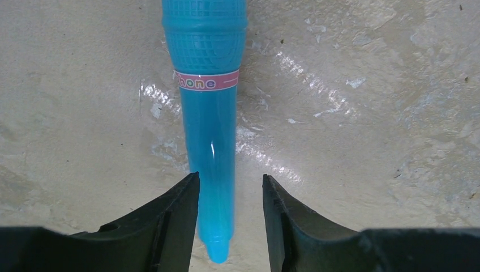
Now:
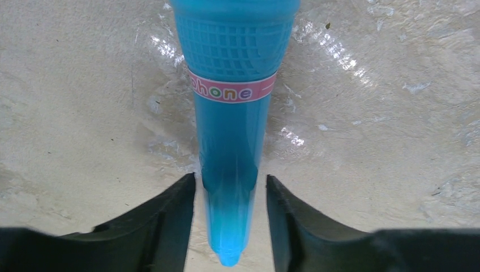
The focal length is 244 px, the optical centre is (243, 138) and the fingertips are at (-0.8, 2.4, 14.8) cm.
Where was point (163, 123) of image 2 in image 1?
[164, 127]
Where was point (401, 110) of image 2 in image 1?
[349, 102]
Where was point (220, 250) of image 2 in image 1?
[208, 239]
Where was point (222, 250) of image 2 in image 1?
[209, 239]
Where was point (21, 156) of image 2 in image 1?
[43, 165]
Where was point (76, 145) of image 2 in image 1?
[91, 152]
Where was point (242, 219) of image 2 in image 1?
[226, 206]
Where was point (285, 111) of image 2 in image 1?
[260, 109]
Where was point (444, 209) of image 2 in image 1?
[408, 191]
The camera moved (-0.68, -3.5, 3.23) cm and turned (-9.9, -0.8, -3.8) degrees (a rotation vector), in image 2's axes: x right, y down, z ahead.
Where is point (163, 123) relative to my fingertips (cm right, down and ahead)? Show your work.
Match in image 1: (164, 127)
Lens distortion: small
Without the rotation = (164, 127) rotated by (9.9, 0.8, 3.8) degrees = (168, 79)
Parallax in y = 79 - 123 = -44 px
Pixels from centre = 79 - 138 = -59 px
Depth = (focal length · move down - pixels from centre · move ahead) / parallax = (244 · (-3.5) - (-59) · 3.23) / (-44) = (-854 - (-190.57)) / (-44) = -663.43 / (-44) = 15.1 cm
Right of the camera = (x - centre x) · depth / focal length = (163 - 243) · 15.1 / 244 = -5.0 cm
Down from the camera = (y - centre y) · depth / focal length = (123 - 138) · 15.1 / 244 = -0.9 cm
Offset = (right, down, depth) - fingertips = (-5.0, -0.9, 15.1) - (-0.8, 2.4, 14.8) = (-4.2, -3.3, 0.3) cm
If I closed now, would that point be between the fingertips? no
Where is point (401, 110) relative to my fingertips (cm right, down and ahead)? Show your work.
Match in image 1: (349, 102)
Lens distortion: small
Without the rotation = (349, 102) rotated by (9.9, 0.8, 3.8) degrees = (361, 65)
Parallax in y = 65 - 110 = -45 px
Pixels from centre = 65 - 138 = -73 px
Depth = (focal length · move down - pixels from centre · move ahead) / parallax = (244 · (-3.5) - (-73) · 3.23) / (-45) = (-854 - (-235.79)) / (-45) = -618.21 / (-45) = 13.7 cm
Right of the camera = (x - centre x) · depth / focal length = (401 - 243) · 13.7 / 244 = 8.9 cm
Down from the camera = (y - centre y) · depth / focal length = (110 - 138) · 13.7 / 244 = -1.6 cm
Offset = (right, down, depth) - fingertips = (8.9, -1.6, 13.7) - (-0.8, 2.4, 14.8) = (9.7, -4.0, -1.1) cm
If I closed now, would that point be between the fingertips? no
